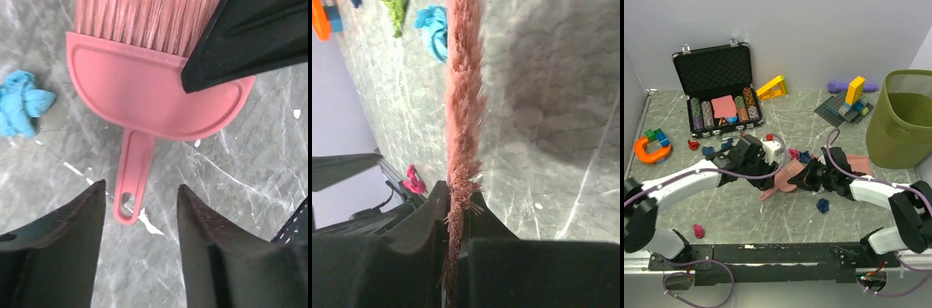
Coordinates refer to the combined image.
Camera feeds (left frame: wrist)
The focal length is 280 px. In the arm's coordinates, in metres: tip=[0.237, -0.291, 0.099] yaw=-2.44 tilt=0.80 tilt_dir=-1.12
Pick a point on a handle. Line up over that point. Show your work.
Handle: pixel (133, 170)
Spot straight below the gripper: (125, 170)
Gap right in the picture ≈ 0.005 m
Gap up in the picture ≈ 0.000 m
Picture right, in the arm's axes = (cos(yaw), sin(yaw)) = (cos(-2.44), sin(-2.44)) = (-0.764, -0.645)
Picture up, in the arm's axes = (-sin(yaw), cos(yaw)) = (0.645, -0.764)
Move = gap right × picture right + gap up × picture up = 0.005 × (-0.764, -0.645) + 0.000 × (0.645, -0.764) = (-0.004, -0.003) m
New position = tip + move = (0.237, -0.291) + (-0.004, -0.003) = (0.233, -0.294) m
Length of the move = √((-0.004)² + (-0.003)²) = 0.005 m
Lined up before moving (within 0.02 m)? 0.005 < 0.02, so yes
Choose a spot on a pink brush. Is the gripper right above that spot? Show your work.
Pink brush: pixel (151, 96)
Spot straight below the gripper: (125, 170)
Gap right in the picture ≈ 0.013 m
Gap up in the picture ≈ 0.051 m
Picture right, in the arm's axes = (cos(yaw), sin(yaw)) = (cos(-2.44), sin(-2.44)) = (-0.764, -0.645)
Picture up, in the arm's axes = (-sin(yaw), cos(yaw)) = (0.645, -0.764)
Move = gap right × picture right + gap up × picture up = 0.013 × (-0.764, -0.645) + 0.051 × (0.645, -0.764) = (0.023, -0.047) m
New position = tip + move = (0.237, -0.291) + (0.023, -0.047) = (0.260, -0.338) m
Length of the move = √(0.023² + (-0.047)²) = 0.052 m
Lined up (within 0.02 m)? 0.052 ≥ 0.02, so no
